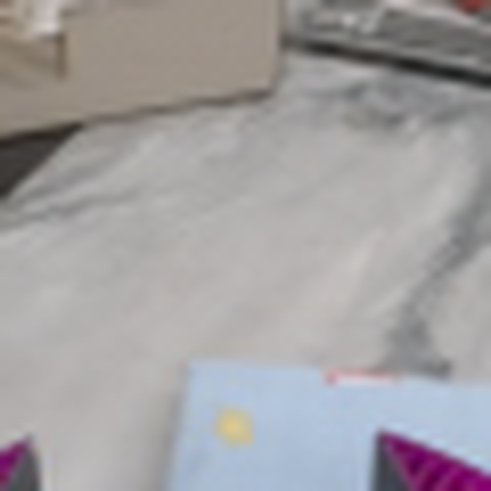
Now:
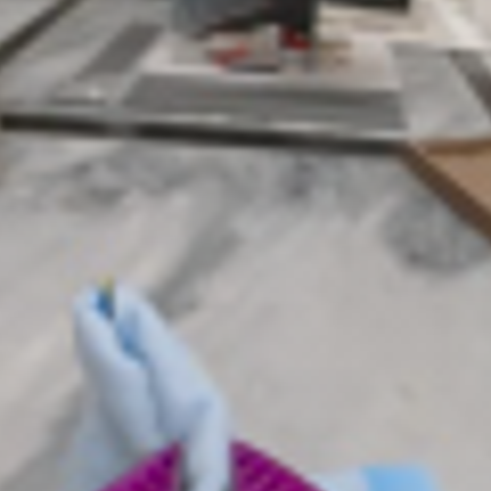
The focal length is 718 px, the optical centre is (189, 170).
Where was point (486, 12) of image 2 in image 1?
out of view
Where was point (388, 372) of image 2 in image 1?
out of view
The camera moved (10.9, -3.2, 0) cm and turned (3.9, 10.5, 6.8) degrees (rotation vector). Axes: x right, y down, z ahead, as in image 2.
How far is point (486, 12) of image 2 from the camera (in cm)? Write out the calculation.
Match in image 1: out of view, so can't triangulate
Depth ≈ 107.9 cm
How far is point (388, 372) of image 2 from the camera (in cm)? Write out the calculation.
Match in image 1: out of view, so can't triangulate
Depth ≈ 36.4 cm
